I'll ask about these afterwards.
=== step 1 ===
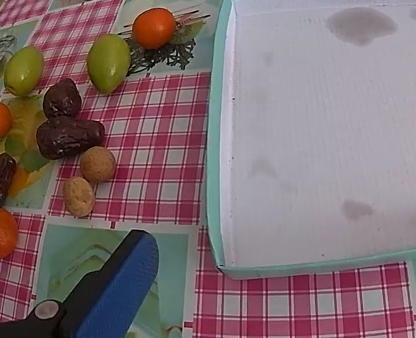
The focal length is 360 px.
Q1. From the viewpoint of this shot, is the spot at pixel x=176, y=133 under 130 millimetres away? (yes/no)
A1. no

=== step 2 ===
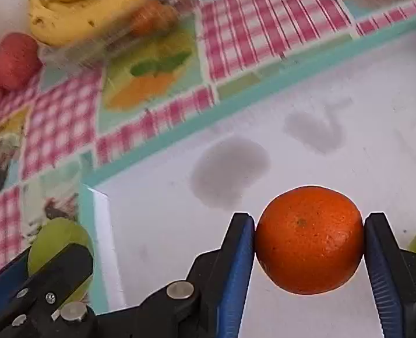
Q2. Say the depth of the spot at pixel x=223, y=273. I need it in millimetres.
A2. 88 millimetres

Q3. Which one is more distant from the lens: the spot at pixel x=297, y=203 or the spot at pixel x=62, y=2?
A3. the spot at pixel x=62, y=2

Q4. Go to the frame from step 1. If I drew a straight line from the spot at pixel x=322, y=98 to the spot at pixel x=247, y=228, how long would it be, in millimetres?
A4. 107 millimetres

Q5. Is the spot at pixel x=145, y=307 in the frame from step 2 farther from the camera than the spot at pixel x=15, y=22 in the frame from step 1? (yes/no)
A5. no

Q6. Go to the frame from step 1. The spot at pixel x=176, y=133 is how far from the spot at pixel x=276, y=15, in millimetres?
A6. 138 millimetres

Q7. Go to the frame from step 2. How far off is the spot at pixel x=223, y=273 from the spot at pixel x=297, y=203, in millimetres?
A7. 40 millimetres

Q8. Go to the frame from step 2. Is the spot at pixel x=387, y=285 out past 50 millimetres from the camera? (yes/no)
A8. yes

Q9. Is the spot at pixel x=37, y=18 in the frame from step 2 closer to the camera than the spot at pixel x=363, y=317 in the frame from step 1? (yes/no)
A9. no

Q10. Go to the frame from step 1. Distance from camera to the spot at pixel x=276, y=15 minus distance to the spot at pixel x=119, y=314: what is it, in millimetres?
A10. 203 millimetres

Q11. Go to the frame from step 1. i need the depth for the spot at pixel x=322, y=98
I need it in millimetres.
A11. 240 millimetres

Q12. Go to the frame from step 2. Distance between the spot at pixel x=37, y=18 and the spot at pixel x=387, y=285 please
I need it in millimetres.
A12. 395 millimetres

